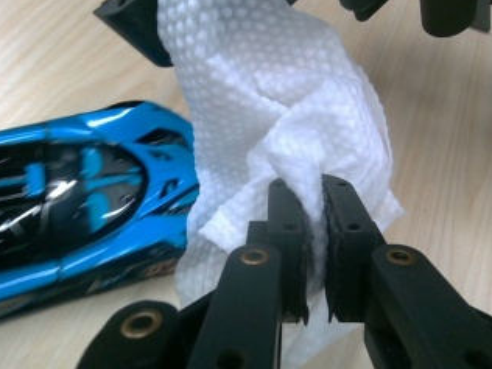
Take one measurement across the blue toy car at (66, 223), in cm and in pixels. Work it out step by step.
Physical size ≈ 6.3 cm
Endpoints: (46, 122), (81, 293)
Size in the image = √((81 - 46)² + (293 - 122)²) = 175 px
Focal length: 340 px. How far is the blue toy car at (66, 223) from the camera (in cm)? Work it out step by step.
Depth = focal length · physical size / size in the image = 340 · 6.3 / 175 = 12.2 cm
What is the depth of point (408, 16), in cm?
23.4
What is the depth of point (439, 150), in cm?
18.2
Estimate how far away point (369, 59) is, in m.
0.21
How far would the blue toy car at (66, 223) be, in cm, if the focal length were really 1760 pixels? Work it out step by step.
Depth = focal length · physical size / size in the image = 1760 · 6.3 / 175 = 63.4 cm
